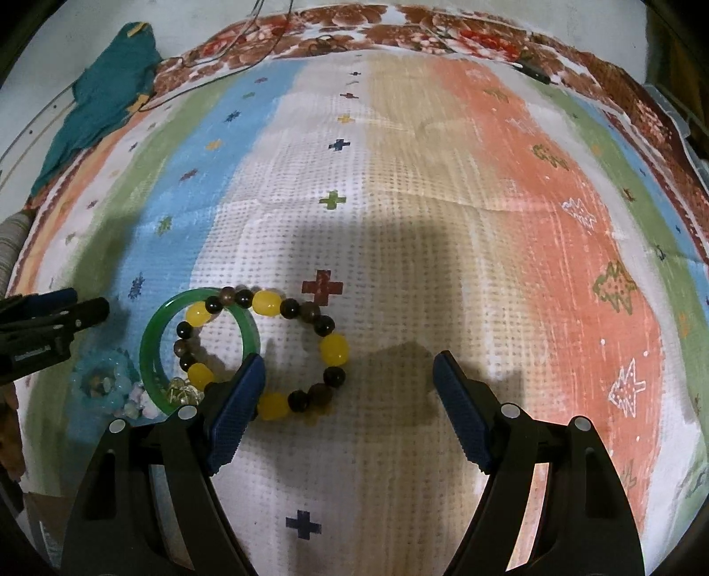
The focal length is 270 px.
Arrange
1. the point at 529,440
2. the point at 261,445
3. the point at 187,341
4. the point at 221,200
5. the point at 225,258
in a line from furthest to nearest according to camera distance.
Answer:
1. the point at 221,200
2. the point at 225,258
3. the point at 187,341
4. the point at 261,445
5. the point at 529,440

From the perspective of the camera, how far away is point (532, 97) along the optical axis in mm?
259

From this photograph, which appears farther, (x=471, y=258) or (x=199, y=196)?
(x=199, y=196)

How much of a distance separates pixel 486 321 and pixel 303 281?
0.094 m

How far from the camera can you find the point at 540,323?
4.64 inches

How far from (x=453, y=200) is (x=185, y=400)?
0.192 m

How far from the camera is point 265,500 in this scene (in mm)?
90

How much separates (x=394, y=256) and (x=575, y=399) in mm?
128

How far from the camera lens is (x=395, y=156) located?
18.1cm

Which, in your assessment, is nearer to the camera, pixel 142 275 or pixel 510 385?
pixel 510 385

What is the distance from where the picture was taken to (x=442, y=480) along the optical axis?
0.091 metres

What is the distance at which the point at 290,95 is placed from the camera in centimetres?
26.2

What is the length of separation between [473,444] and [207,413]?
0.272 ft

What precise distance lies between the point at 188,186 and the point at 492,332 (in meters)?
0.251

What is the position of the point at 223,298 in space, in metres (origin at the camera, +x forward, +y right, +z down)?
(0.132, -0.068, 0.005)

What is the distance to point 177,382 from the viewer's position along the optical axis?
0.118 m

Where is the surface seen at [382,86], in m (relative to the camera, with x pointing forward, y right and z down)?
(0.258, 0.033, -0.242)

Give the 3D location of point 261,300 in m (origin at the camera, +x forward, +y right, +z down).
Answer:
(0.128, -0.045, 0.005)

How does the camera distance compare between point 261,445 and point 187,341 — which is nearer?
point 261,445

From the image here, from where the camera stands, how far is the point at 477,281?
13.0 centimetres

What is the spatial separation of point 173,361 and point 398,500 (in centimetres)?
13.3

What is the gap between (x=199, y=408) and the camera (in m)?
0.072

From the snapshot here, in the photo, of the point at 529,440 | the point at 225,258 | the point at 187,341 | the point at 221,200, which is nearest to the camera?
the point at 529,440
